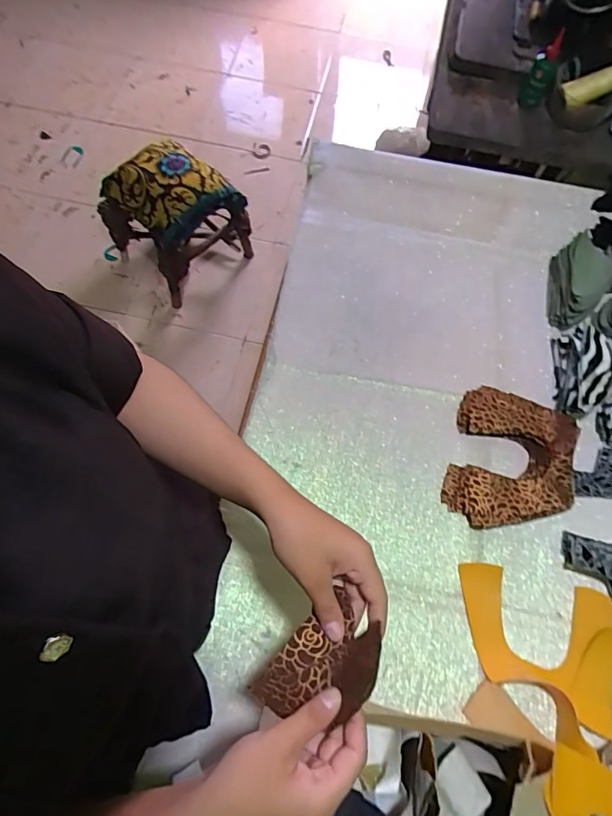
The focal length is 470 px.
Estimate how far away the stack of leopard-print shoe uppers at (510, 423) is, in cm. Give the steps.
Endpoints: (488, 386), (488, 529)
Physical size ≈ 17.8 cm
Size in pixels = 529 − 386 = 143 px
Depth = focal length × physical size / size in pixels = 470 × 17.8 / 143 = 58.5 cm
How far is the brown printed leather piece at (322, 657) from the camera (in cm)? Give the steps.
Endpoints: (347, 588), (252, 696)
Physical size ≈ 10.7 cm
Size in pixels = √((347 − 252)² + (696 − 588)²) = 144 px
Depth = focal length × physical size / size in pixels = 470 × 10.7 / 144 = 34.9 cm
